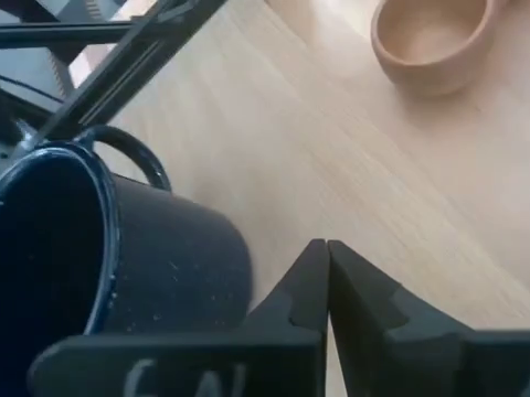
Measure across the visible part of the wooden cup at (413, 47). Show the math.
True size ≈ 8.6 cm
Endpoints: (373, 47), (489, 47)
Size in the image = 489 − 373 = 116 px
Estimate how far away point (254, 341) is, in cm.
3.4
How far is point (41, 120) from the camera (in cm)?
50.1
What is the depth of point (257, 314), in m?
0.063
